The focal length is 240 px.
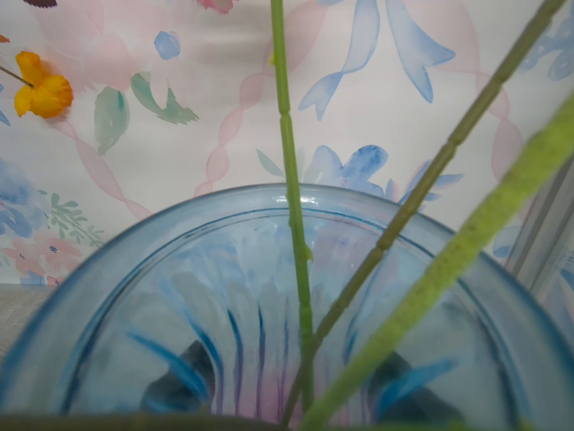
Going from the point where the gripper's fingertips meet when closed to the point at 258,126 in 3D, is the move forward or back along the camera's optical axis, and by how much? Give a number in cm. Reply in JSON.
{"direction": "forward", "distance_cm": 21.6}

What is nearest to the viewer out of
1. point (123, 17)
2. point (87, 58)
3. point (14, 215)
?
point (123, 17)

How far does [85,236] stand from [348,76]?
466 millimetres

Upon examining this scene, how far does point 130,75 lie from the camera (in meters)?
0.303

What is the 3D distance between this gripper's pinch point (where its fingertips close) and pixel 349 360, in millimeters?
23

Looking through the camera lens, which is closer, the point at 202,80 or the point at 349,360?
the point at 349,360

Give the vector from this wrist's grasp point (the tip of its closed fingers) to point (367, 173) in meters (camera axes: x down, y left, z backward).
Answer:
(-0.103, -0.104, -0.223)

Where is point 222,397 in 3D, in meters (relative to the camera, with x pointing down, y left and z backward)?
(0.050, 0.019, -0.071)

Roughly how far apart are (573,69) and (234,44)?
362mm

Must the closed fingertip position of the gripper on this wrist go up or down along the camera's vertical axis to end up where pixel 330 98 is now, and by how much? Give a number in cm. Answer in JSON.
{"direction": "up", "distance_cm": 18.1}

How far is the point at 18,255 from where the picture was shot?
439 millimetres

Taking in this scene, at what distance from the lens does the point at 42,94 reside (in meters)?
0.308

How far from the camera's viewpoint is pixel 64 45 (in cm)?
29.5

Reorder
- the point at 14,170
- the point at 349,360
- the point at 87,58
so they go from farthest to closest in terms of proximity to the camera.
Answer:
the point at 14,170
the point at 87,58
the point at 349,360

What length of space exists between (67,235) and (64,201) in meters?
0.061

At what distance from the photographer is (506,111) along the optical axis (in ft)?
0.881

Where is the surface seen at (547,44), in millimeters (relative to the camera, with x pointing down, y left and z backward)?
(-163, -267, -240)

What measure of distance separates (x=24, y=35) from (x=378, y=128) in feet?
1.434

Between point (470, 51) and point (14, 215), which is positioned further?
point (14, 215)

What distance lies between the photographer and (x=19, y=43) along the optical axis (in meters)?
0.299

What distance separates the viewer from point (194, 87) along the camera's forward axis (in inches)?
11.84

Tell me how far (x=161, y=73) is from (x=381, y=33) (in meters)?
0.259

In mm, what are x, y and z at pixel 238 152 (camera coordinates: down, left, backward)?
(-80, 66, -329)

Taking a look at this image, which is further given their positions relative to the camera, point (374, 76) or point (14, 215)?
point (14, 215)

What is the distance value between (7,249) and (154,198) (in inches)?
12.08

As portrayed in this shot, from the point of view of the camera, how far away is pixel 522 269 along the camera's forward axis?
317 millimetres

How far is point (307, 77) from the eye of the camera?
28.2 centimetres
